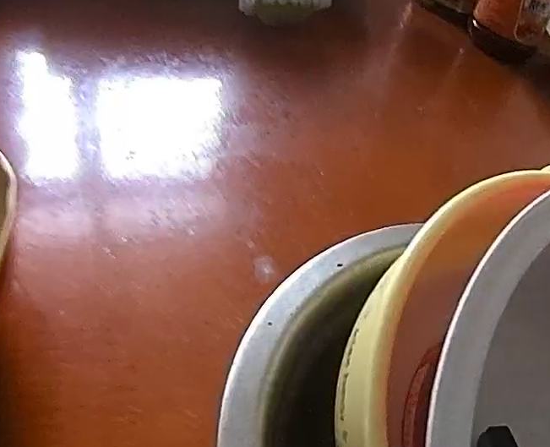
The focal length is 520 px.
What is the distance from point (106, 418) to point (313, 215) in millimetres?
118

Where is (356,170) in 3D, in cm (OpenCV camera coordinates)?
(3.8, -2.6, 24.6)

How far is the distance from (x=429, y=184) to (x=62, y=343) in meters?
0.181

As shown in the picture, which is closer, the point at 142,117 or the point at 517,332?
the point at 517,332

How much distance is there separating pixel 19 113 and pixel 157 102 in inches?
2.94

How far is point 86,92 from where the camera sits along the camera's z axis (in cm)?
26.2

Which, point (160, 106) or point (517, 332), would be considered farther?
point (160, 106)

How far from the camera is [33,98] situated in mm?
254

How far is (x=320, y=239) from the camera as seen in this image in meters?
0.210

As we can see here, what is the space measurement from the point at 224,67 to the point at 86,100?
83 millimetres

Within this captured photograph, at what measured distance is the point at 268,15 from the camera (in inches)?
12.85

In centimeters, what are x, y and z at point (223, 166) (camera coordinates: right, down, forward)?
(-2.4, -2.6, 23.4)

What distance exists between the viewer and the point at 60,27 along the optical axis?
1.030 ft

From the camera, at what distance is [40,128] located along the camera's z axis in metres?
0.238

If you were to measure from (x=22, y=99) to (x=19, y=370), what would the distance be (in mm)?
162

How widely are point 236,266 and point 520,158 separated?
19.1 cm

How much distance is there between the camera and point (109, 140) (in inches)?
9.30

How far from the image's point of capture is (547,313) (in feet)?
0.388

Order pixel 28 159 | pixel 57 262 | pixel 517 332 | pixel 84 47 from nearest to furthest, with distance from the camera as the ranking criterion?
1. pixel 517 332
2. pixel 57 262
3. pixel 28 159
4. pixel 84 47

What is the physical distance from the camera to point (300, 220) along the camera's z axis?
216 millimetres

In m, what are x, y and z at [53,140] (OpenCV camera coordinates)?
(-0.107, -0.042, 0.232)

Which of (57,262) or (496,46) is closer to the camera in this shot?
(57,262)

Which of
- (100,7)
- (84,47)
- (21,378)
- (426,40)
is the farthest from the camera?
(426,40)
